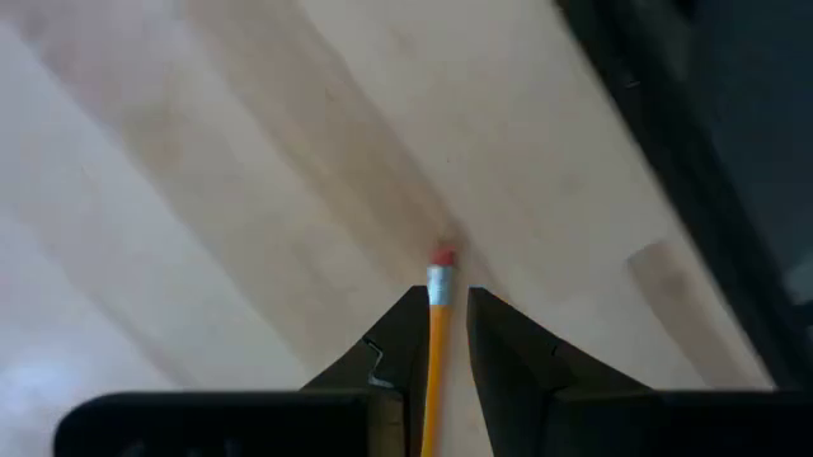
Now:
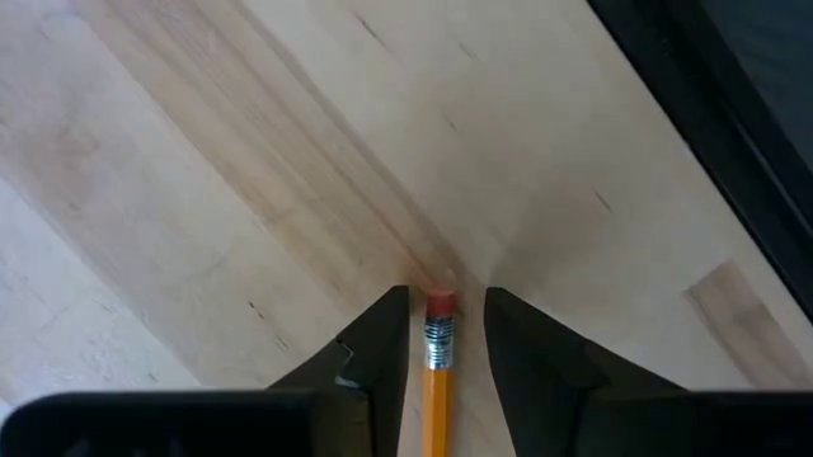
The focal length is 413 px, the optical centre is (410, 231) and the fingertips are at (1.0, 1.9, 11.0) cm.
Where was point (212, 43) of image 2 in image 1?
[279, 42]
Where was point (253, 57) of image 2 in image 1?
[310, 56]
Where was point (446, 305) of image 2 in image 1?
[444, 258]
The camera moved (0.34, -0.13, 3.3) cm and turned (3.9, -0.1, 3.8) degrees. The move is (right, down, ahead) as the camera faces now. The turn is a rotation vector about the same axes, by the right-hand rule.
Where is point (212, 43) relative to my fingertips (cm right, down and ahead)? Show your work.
Match in image 1: (279, 42)
Lens distortion: small
With the camera's turn undone = (279, 42) rotated by (-3.9, 0.1, -3.8) degrees = (272, 84)
Shift in x = 272 − 212 = 60 px
Pixels from centre = 272 − 410 = -138 px
Depth = (focal length × move right − pixels from centre × move ahead) ÷ shift = (413 × 0.34 − (-138) × 3.3) ÷ 60 = (140.42 − (-455.4)) ÷ 60 = 595.82 ÷ 60 = 9.9 cm
Right of the camera = (x − centre x) × depth ÷ focal length = (212 − 410) × 9.9 ÷ 413 = -4.7 cm
Down from the camera = (y − centre y) × depth ÷ focal length = (43 − 231) × 9.9 ÷ 413 = -4.5 cm
From the fingertips = (right, down, depth) − fingertips = (-4.7, -4.5, 9.9) − (1.0, 1.9, 11.0) = (-5.7, -6.4, -1.1) cm
Would closing now pinch that exact spot? no
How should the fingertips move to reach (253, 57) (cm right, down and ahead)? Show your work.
Match in image 1: (310, 56)
Lens distortion: small
With the camera's turn undone = (310, 56) rotated by (-3.9, 0.1, -3.8) degrees = (303, 95)
Shift in x = 303 − 253 = 50 px
Pixels from centre = 303 − 410 = -107 px
Depth = (focal length × move right − pixels from centre × move ahead) ÷ shift = (413 × 0.34 − (-107) × 3.3) ÷ 50 = (140.42 − (-353.1)) ÷ 50 = 493.52 ÷ 50 = 9.9 cm
Right of the camera = (x − centre x) × depth ÷ focal length = (253 − 410) × 9.9 ÷ 413 = -3.8 cm
Down from the camera = (y − centre y) × depth ÷ focal length = (57 − 231) × 9.9 ÷ 413 = -4.2 cm
From the fingertips = (right, down, depth) − fingertips = (-3.8, -4.2, 9.9) − (1.0, 1.9, 11.0) = (-4.8, -6.1, -1.1) cm
Would closing now pinch that exact spot? no
